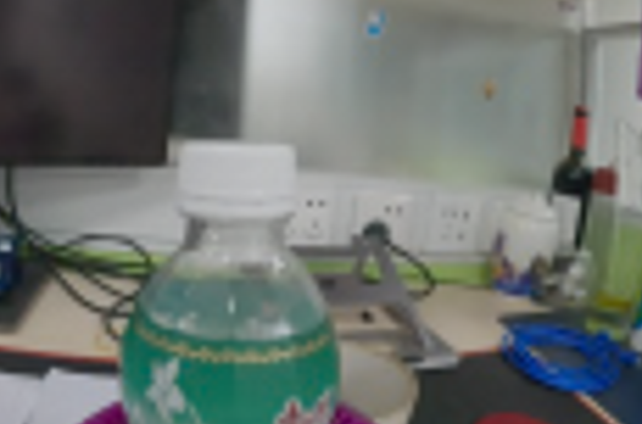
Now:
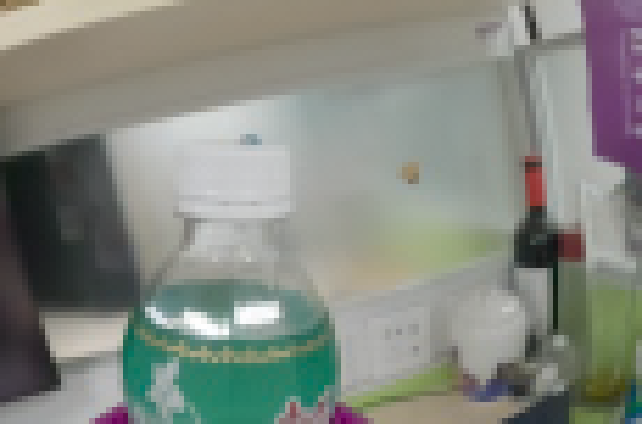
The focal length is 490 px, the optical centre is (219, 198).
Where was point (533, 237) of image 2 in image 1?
[572, 171]
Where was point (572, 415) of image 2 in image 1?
[587, 323]
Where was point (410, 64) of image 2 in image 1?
[507, 5]
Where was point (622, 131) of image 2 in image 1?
out of view
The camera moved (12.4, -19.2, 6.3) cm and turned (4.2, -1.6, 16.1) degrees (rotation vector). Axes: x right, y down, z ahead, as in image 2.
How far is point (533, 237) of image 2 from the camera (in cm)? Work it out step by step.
Same point in image 1: (572, 171)
Lens distortion: too large to triangulate
Depth by eye: about 50.8 cm
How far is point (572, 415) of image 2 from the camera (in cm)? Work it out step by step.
Same point in image 1: (587, 323)
Lens distortion: too large to triangulate
Depth by eye: about 40.0 cm
